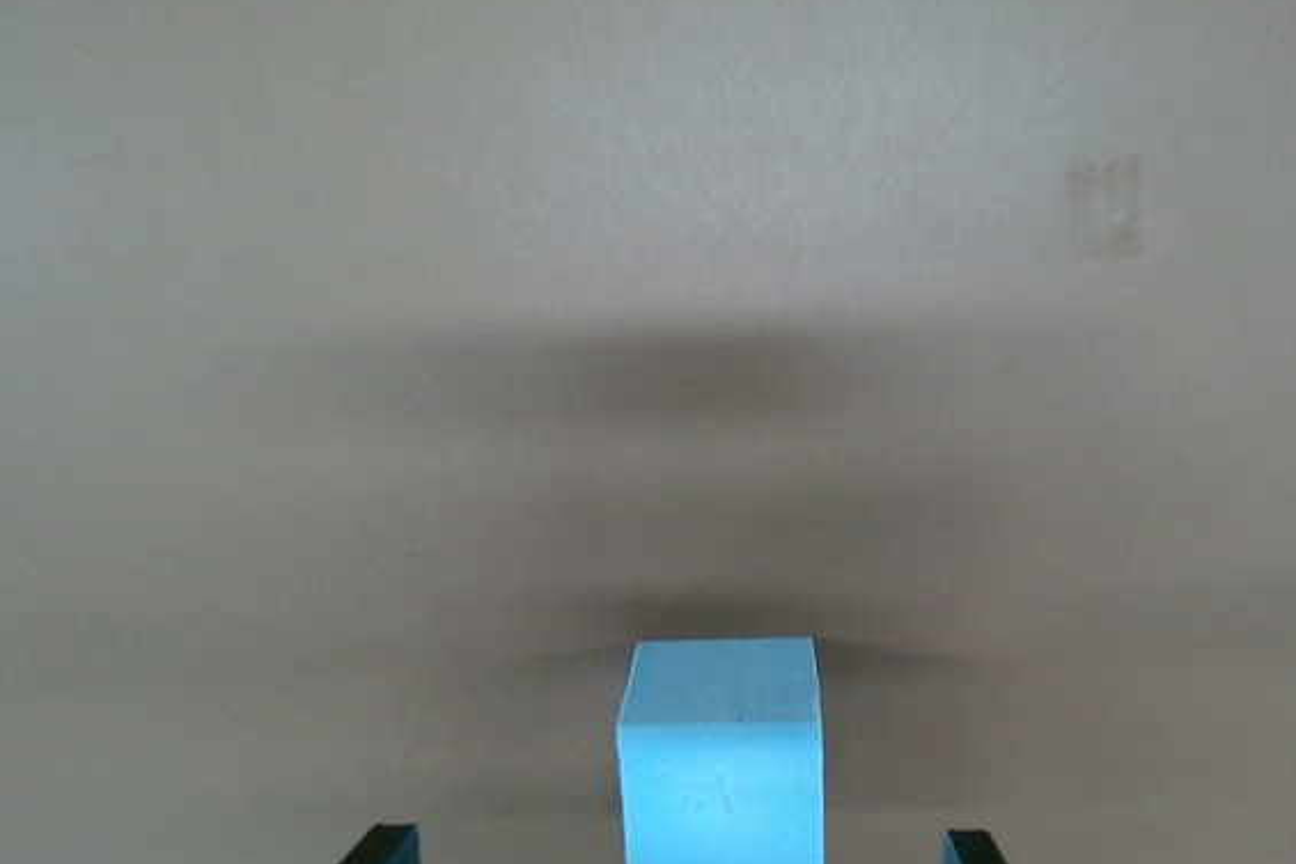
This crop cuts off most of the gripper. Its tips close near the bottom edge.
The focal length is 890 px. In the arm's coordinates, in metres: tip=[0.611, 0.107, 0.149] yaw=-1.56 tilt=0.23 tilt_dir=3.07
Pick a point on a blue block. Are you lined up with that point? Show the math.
Blue block: pixel (721, 713)
Going straight down, the gripper lands at: (717, 564)
Error right in the image ≈ 0.003 m
Error up in the image ≈ -0.020 m
Image right, in the arm's axes = (cos(yaw), sin(yaw)) = (cos(-1.56), sin(-1.56)) = (0.011, -1.000)
Image up, in the arm's axes = (-sin(yaw), cos(yaw)) = (1.000, 0.011)
Move = error right * image right + error up * image up = 0.003 * (0.011, -1.000) + (-0.020) * (1.000, 0.011) = (-0.020, -0.003) m
New position = tip + move = (0.611, 0.107) + (-0.020, -0.003) = (0.591, 0.104) m
Length of the move = sqrt((-0.020)^2 + (-0.003)^2) = 0.02022 m
Lined up (within 0.02 m)? 0.02022 >= 0.02, so no
